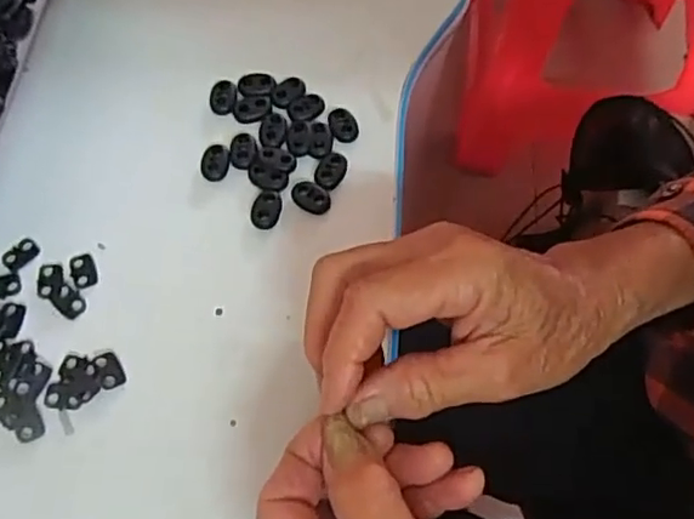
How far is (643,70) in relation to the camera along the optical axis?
132.2cm

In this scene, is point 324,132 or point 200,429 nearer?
point 200,429

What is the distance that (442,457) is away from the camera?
262 mm

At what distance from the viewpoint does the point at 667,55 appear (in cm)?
130.8

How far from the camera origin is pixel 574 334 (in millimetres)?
270

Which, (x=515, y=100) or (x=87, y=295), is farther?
(x=515, y=100)

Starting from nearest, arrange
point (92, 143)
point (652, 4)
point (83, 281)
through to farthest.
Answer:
point (83, 281), point (92, 143), point (652, 4)

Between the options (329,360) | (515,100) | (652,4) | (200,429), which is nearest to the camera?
(329,360)

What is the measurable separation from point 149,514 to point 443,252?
0.17 m

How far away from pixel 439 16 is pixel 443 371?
0.840 feet

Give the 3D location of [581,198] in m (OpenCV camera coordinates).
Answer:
(0.289, -0.075, 0.857)

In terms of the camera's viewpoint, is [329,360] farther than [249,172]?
No

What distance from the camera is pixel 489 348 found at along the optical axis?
26.0 centimetres

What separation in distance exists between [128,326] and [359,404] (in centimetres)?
13.9

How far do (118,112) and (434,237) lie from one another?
0.23m

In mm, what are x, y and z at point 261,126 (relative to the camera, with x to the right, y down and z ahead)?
(-48, -74, 387)

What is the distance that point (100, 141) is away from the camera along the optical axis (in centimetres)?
39.8

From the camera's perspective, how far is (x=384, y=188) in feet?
1.22

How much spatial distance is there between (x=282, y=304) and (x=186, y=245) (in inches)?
2.42

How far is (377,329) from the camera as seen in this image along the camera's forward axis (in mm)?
250

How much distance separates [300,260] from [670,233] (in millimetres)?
175

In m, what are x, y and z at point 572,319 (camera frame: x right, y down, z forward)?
(0.087, 0.023, 0.268)

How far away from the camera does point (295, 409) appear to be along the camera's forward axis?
12.79 inches
